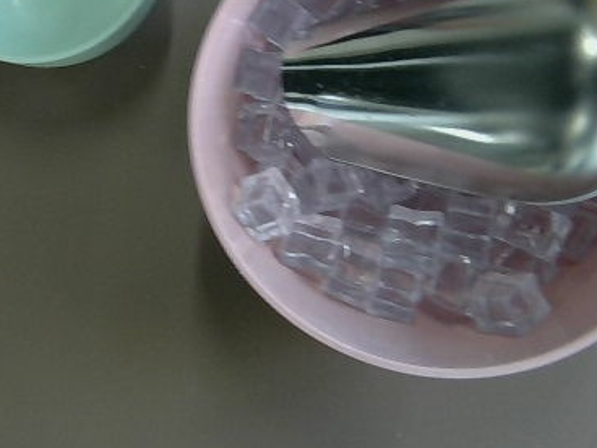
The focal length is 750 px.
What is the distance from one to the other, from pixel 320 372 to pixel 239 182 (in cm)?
11.3

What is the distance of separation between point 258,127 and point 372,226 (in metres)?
0.069

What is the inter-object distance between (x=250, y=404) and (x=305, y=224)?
10.6 cm

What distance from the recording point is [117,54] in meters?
0.410

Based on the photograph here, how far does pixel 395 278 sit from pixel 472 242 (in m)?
0.037

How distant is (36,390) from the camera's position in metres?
0.397

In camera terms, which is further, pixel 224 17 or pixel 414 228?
pixel 414 228

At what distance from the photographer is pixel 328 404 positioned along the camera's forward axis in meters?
0.387

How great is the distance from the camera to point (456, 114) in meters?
0.292

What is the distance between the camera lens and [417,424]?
0.384 meters

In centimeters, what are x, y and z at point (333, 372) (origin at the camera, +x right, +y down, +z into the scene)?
(1.7, 7.5, 38.8)

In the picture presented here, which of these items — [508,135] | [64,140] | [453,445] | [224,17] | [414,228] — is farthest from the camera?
[64,140]

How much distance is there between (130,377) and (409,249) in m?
0.164

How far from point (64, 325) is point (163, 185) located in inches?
3.64

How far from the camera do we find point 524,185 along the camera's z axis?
30.1cm

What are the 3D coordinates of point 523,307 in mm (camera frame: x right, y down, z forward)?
(93, 35, 327)

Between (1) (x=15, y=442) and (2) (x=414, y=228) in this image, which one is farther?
(1) (x=15, y=442)

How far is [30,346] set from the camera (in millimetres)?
399

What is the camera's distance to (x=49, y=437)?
1.292 ft

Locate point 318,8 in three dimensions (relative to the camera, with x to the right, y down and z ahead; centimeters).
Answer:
(0.9, -9.6, 33.4)

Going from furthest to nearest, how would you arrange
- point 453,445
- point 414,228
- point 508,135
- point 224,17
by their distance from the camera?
point 453,445
point 414,228
point 224,17
point 508,135

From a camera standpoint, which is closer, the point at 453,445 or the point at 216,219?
the point at 216,219

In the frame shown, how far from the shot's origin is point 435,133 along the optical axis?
11.74 inches
